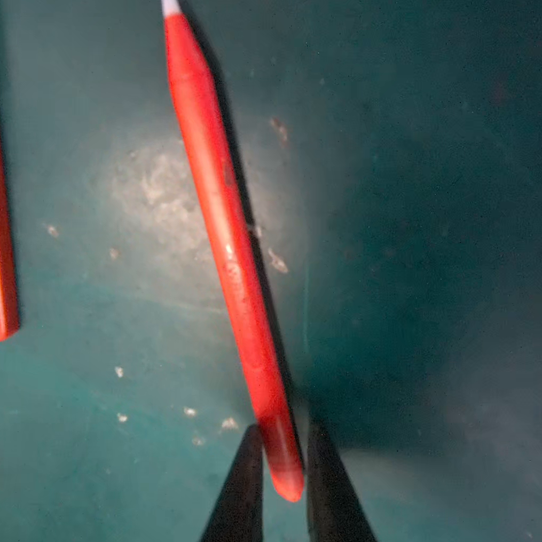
Question: Where does the red stylus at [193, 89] sit relative to the end effector, in its frame, along all three axes?
Answer: left by 0.6 inches / up by 3.2 inches / forward by 0.3 inches

